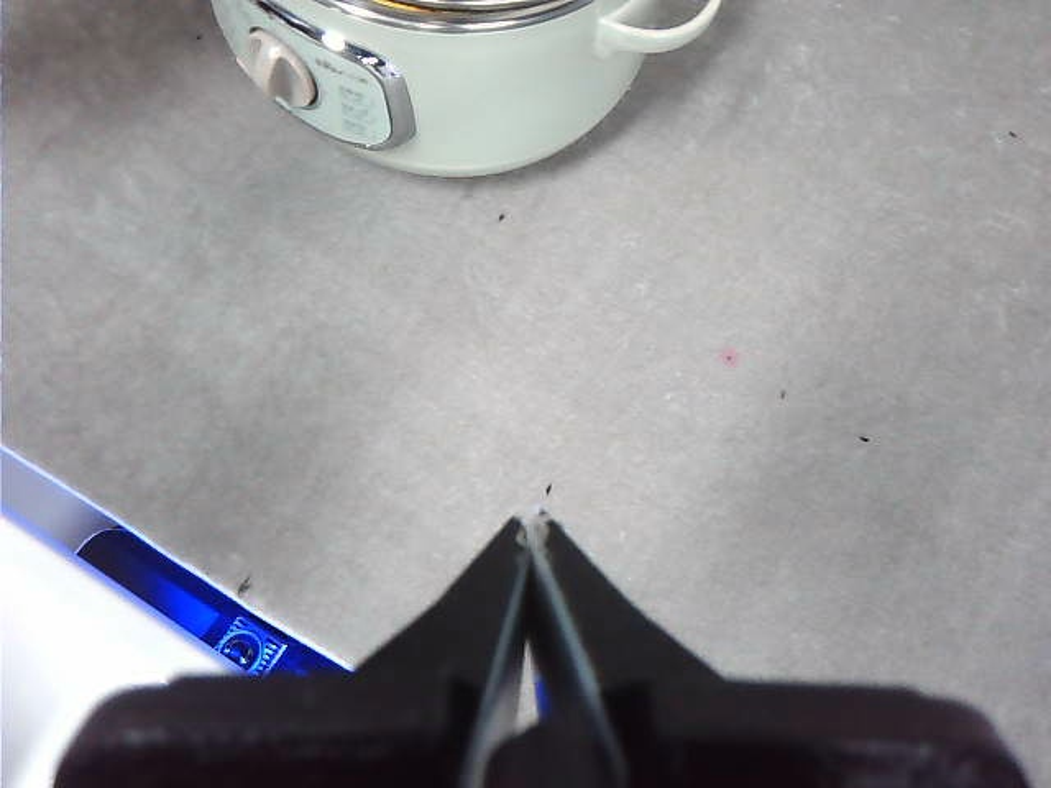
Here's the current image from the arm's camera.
Question: Would a finger opening of 0.5 inches be wide enough for the knob? True or false?
Answer: False.

Question: which direction does the knob need to be dragged to reach the pot seen at 432,86, right or left?
Answer: Right.

